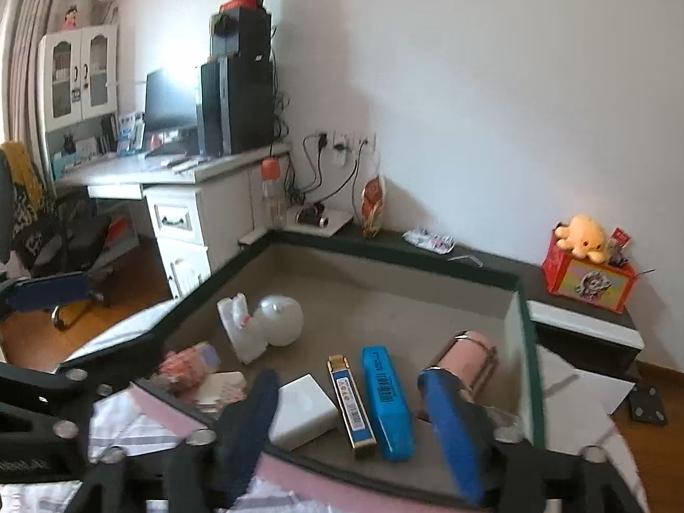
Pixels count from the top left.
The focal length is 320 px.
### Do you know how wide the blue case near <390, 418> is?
27 mm

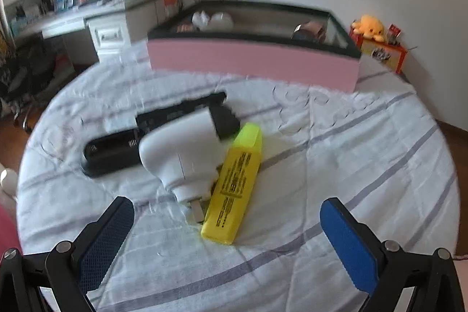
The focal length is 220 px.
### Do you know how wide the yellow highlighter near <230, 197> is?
24 mm

